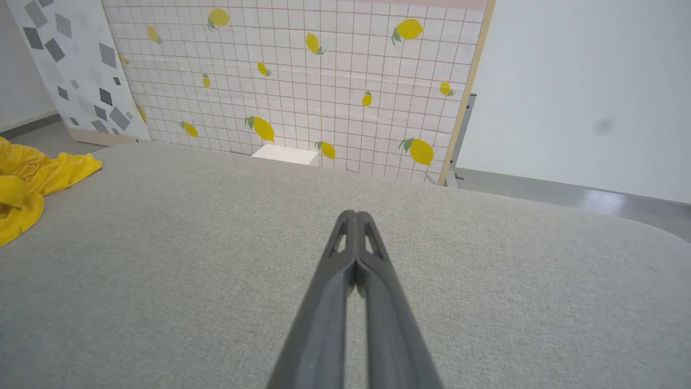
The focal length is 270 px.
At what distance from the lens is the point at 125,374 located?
0.193 metres

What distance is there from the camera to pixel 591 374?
204 millimetres

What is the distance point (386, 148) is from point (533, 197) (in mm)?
671

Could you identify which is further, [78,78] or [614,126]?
[78,78]

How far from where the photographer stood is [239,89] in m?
0.958

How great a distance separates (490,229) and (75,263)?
1.580 feet

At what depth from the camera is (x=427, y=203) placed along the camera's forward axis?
0.394 m

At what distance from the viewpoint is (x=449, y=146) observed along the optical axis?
0.888 metres

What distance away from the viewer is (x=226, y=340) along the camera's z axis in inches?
8.51

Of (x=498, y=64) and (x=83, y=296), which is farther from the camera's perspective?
(x=498, y=64)

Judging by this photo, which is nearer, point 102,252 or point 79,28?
point 102,252

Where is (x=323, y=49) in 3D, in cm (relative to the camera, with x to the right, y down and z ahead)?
(-7.0, -44.6, 82.0)

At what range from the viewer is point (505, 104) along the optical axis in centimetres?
94.7

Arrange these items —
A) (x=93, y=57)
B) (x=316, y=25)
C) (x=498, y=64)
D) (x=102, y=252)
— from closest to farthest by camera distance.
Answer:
(x=102, y=252), (x=316, y=25), (x=498, y=64), (x=93, y=57)

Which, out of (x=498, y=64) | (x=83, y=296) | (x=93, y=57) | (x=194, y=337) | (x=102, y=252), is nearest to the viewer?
(x=194, y=337)

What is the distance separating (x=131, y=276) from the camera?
0.259m

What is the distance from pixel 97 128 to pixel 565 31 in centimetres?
194.1

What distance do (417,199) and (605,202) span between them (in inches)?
44.96

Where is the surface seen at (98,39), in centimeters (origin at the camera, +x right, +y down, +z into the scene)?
(-94.7, -59.2, 96.4)

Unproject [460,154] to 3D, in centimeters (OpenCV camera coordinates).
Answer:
(46.4, -16.2, 108.3)

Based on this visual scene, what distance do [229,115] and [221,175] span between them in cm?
70.8

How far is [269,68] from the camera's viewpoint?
0.890 metres

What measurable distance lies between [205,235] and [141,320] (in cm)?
10.5
